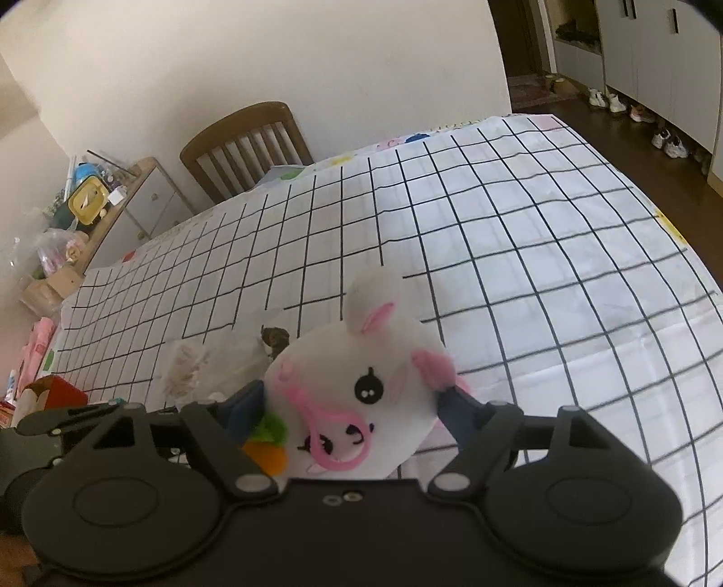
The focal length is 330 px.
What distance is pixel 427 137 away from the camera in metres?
0.401

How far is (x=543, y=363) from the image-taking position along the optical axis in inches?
7.39

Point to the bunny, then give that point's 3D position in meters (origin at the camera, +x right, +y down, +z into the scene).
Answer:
(362, 361), at (0.003, 0.019, 0.121)

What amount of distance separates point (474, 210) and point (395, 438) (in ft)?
0.786

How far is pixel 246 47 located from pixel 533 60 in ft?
7.810

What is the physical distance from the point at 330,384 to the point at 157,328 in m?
0.345

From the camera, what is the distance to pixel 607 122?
1.412 m

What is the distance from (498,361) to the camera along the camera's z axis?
20.2cm

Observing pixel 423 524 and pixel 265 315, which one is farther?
pixel 265 315

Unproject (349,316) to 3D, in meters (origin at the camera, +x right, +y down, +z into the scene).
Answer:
(-0.001, 0.003, 0.122)

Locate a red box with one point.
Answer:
(59,393)

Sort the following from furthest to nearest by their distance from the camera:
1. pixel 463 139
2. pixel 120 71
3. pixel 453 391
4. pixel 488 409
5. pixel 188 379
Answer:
1. pixel 120 71
2. pixel 463 139
3. pixel 188 379
4. pixel 453 391
5. pixel 488 409

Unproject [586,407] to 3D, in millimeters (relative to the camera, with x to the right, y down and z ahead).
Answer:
(139, 59, 160)

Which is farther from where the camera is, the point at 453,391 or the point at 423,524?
the point at 453,391

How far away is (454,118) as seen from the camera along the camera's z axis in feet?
3.335

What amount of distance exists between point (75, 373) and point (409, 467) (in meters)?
0.539

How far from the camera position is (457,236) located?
279 millimetres

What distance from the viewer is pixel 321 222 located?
0.363 meters

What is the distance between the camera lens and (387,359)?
122 millimetres
